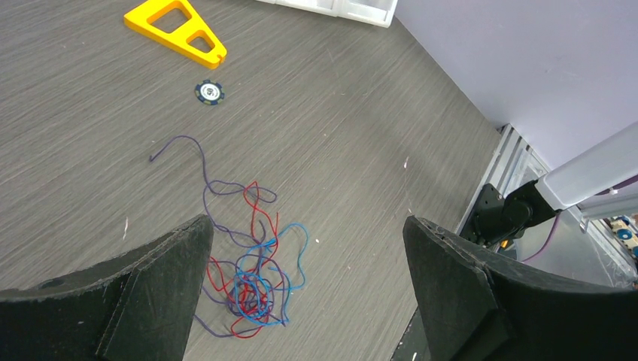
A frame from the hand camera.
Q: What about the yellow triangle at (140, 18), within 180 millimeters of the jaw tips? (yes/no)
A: no
